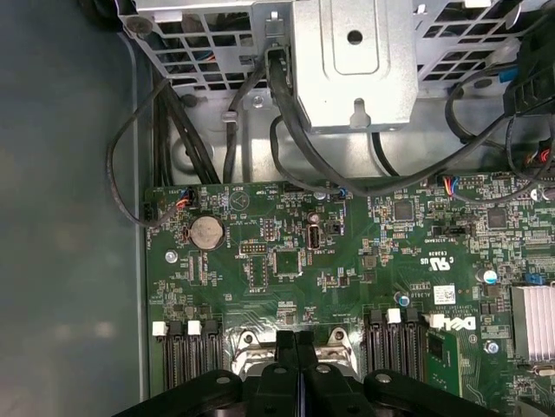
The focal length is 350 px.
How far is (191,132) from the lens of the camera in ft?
0.740

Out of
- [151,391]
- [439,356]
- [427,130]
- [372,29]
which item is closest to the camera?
[372,29]

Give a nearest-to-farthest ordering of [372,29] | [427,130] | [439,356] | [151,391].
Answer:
[372,29] → [439,356] → [151,391] → [427,130]

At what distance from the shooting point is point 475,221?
21.3 cm

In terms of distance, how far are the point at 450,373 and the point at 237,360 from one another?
0.388 feet

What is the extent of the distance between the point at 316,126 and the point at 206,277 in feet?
0.404

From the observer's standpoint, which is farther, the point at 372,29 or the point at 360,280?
the point at 360,280

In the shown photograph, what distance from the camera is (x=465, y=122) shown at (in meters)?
0.231

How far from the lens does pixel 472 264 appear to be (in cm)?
21.2

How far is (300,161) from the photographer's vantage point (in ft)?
0.757

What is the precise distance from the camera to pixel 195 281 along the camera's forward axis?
0.214 metres

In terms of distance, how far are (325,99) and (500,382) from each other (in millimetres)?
202

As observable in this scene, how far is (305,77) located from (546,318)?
0.195 m

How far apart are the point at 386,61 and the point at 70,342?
0.172m

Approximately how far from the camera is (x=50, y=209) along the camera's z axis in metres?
0.134

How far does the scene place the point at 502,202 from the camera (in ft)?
0.701

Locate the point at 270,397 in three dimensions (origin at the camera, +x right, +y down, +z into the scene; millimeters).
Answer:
(-1, 51, 94)

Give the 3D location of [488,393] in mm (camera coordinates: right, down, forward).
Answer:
(130, 110, 208)

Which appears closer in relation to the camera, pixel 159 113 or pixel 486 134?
pixel 486 134

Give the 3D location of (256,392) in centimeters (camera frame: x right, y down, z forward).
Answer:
(-0.6, 5.2, 9.8)

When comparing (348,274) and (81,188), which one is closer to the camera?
(81,188)

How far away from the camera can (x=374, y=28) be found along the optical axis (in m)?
0.137

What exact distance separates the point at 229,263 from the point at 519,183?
7.43 inches
